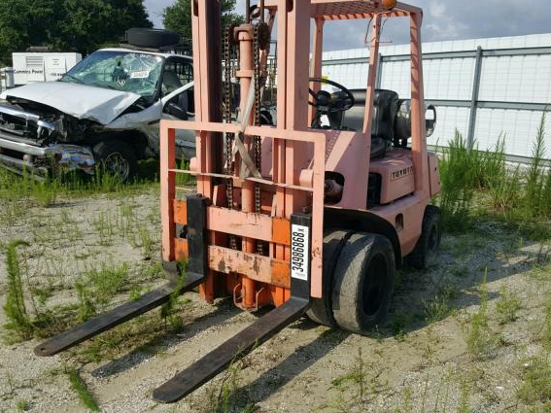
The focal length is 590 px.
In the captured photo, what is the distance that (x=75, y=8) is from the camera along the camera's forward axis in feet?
151

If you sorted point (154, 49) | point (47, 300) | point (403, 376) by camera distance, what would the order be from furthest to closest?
point (154, 49), point (47, 300), point (403, 376)

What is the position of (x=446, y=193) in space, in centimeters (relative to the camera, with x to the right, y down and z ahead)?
(230, -17, 799)

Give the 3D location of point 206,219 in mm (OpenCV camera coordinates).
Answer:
(-517, 95, 4400)

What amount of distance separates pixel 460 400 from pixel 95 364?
230 centimetres

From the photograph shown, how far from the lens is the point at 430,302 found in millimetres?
5090

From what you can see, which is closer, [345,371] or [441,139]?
[345,371]

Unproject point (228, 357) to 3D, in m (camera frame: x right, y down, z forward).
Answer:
(-0.27, 0.88, 3.42)

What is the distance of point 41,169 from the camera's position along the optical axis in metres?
8.50

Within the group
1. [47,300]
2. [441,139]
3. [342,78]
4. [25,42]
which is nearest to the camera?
[47,300]

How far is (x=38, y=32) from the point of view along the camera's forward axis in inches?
1790

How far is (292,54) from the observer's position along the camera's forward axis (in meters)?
3.90

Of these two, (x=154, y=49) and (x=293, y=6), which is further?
(x=154, y=49)

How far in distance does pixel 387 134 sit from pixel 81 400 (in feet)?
11.9

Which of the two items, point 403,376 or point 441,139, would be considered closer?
point 403,376

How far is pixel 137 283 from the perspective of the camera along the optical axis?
17.5 feet

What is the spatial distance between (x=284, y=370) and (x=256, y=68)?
2.06m

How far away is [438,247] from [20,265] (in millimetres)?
4397

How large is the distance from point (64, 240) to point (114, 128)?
2902 millimetres

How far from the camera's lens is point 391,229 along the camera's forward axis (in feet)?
15.1

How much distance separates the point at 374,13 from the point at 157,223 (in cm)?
380

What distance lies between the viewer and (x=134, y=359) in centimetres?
393

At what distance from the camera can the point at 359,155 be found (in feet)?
14.4
